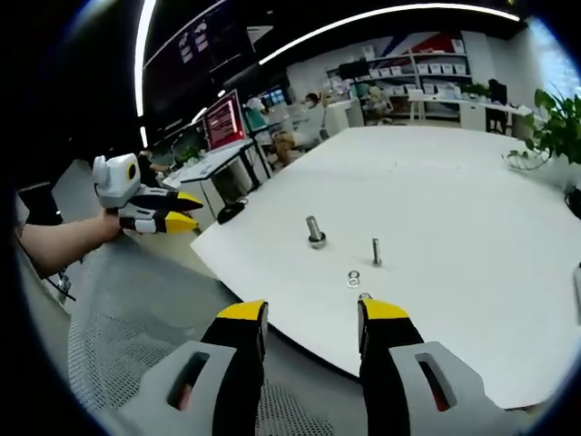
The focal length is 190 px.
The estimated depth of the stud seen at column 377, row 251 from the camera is 0.29 m.
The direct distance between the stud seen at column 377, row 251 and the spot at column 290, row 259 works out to 0.18 m.
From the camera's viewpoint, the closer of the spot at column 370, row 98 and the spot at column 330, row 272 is the spot at column 330, row 272.
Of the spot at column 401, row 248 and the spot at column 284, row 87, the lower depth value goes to the spot at column 401, row 248.
